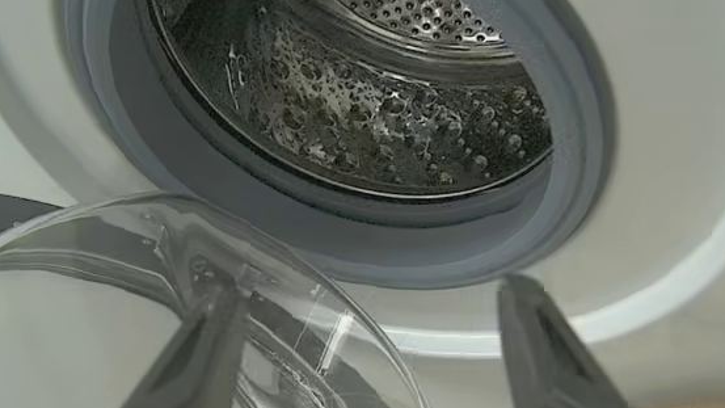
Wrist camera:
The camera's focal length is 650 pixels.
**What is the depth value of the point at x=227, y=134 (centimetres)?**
47.3 centimetres

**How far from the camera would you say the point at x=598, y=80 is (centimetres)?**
30.4 centimetres

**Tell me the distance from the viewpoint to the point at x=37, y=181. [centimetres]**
47.8 centimetres

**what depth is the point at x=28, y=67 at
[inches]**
15.9 inches

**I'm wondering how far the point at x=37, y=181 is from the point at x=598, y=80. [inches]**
15.3 inches

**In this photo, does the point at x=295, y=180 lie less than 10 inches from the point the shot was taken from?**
Nope

